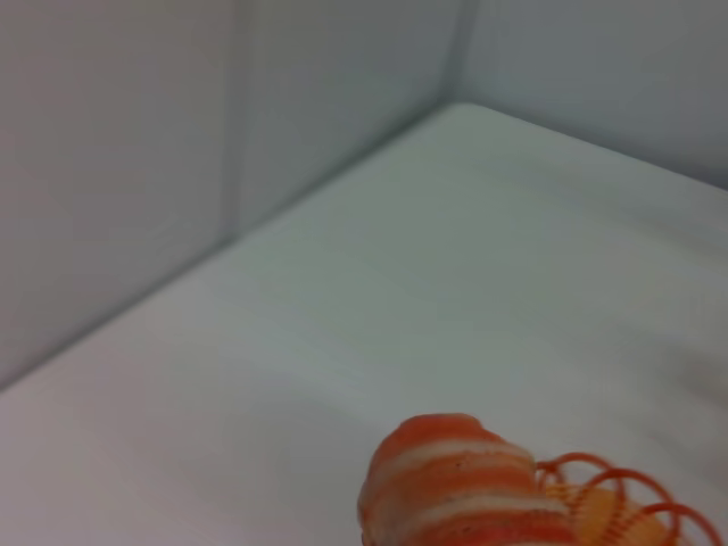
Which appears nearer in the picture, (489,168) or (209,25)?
(209,25)

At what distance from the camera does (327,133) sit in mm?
588

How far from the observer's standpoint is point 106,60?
352 millimetres

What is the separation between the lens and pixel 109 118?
0.37 m

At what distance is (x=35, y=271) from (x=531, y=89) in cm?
54.0

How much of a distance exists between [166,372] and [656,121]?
53.3cm

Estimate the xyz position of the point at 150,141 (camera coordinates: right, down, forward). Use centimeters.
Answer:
(-11.9, -7.8, 40.4)

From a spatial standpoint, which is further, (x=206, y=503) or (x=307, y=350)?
(x=307, y=350)

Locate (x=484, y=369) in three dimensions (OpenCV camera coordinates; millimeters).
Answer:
(80, 59, 436)

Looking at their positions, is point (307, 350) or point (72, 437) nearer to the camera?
point (72, 437)

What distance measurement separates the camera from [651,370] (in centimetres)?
45.5

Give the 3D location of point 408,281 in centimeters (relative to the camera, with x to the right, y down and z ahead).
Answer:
(3.8, 0.4, 49.8)

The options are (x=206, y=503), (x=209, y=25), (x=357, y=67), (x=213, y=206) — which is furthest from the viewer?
(x=357, y=67)

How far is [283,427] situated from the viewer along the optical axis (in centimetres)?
38.1

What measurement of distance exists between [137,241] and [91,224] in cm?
4.2

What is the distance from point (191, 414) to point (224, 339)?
6.2 cm

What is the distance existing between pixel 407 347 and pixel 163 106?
8.18 inches

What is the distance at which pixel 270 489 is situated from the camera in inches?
13.76

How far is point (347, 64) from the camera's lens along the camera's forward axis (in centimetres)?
56.9

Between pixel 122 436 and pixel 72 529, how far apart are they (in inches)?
2.17

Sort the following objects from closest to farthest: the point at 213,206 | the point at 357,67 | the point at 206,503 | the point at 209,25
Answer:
the point at 206,503
the point at 209,25
the point at 213,206
the point at 357,67

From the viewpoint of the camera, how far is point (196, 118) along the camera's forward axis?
0.43 m

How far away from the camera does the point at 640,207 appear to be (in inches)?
24.56
